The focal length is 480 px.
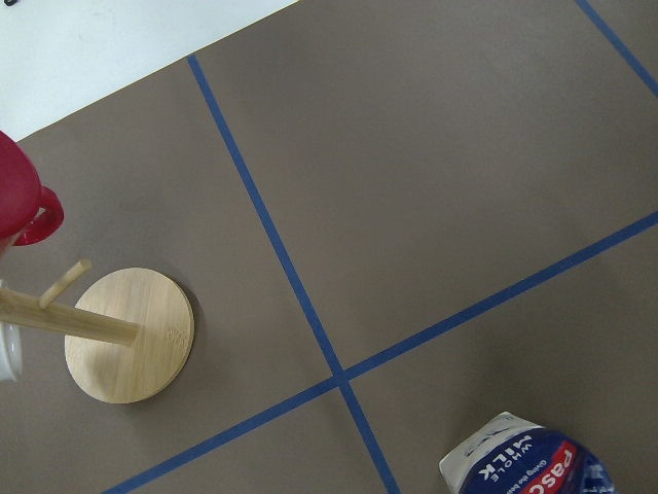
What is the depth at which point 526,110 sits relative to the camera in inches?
18.80

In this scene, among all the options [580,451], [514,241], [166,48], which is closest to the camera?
[580,451]

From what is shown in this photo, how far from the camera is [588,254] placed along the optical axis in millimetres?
431

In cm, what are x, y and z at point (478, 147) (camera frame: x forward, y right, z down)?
(47.3, 14.7, -10.1)

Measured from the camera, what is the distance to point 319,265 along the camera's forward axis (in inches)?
18.15

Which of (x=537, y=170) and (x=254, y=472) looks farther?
(x=537, y=170)

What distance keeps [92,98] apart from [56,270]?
10.70 inches

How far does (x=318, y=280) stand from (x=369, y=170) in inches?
4.85

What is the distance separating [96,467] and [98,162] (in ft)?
1.02

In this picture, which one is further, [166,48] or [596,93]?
[166,48]

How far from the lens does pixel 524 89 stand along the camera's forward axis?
484mm

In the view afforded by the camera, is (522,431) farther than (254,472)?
No

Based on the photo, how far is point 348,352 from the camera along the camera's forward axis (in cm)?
43.5

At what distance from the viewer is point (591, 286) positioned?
0.42m

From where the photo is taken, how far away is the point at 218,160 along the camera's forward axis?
0.51 m

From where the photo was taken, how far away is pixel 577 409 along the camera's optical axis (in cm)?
39.8

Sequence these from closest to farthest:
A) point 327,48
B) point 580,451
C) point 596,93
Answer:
point 580,451 → point 596,93 → point 327,48

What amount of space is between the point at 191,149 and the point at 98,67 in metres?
0.27

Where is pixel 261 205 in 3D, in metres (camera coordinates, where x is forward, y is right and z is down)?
(0.486, -0.069, -0.045)

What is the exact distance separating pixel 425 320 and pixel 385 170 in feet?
0.51

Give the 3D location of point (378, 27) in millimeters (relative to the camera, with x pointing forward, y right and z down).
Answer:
(527, 54, -245)

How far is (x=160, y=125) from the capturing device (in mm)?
528

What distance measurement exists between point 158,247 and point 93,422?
0.17 meters
